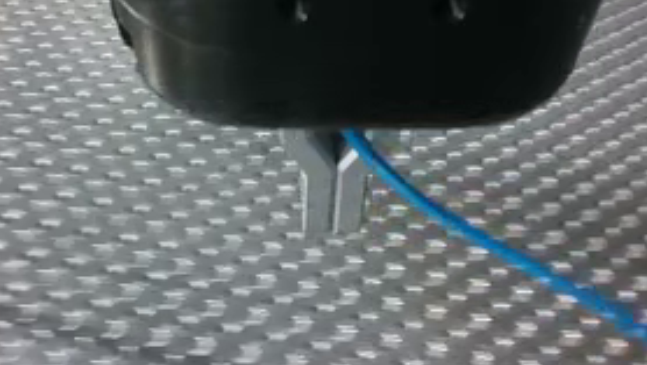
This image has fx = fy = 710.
Input: Checking: how far is point (x=615, y=184) from my camera right now?
Output: Point (x=615, y=184) sits about 40 centimetres away.
Input: Say how far point (x=168, y=170) is from point (x=140, y=238).
Output: The distance is about 5 centimetres.
Input: How far does point (x=636, y=275) lie from the point of view of this shot?
Output: Somewhere near 36 centimetres.
Input: What's the camera depth reading for point (x=168, y=170)?
Output: Maybe 38 centimetres.
Input: Please compare point (x=601, y=205) and point (x=36, y=354) and say which is nearer to the camera.
Output: Point (x=36, y=354) is nearer.
